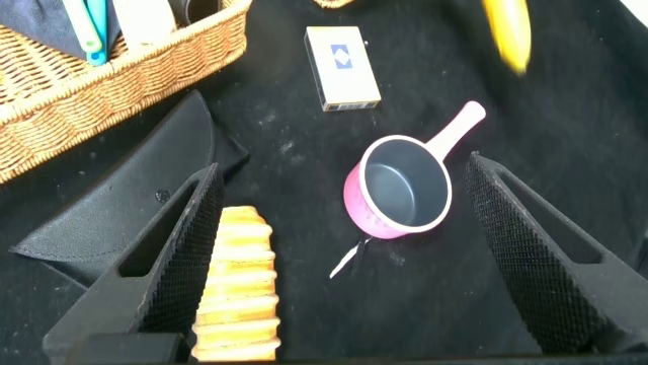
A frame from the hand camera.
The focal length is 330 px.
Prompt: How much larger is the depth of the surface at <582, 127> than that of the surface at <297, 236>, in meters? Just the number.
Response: 0.144

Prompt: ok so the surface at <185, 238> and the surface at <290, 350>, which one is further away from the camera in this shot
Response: surface at <290, 350>

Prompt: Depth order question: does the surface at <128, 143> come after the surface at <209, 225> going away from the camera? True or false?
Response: True.

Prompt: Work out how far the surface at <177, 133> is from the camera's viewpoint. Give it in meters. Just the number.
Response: 0.257

